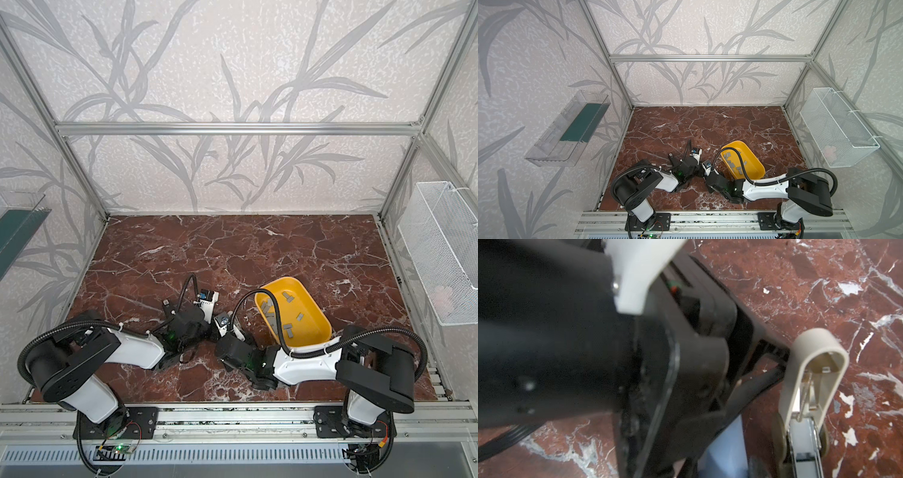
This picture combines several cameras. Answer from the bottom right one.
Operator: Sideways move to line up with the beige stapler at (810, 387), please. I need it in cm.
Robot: right 5.2 centimetres
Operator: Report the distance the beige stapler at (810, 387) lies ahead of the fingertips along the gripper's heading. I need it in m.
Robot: 0.032 metres
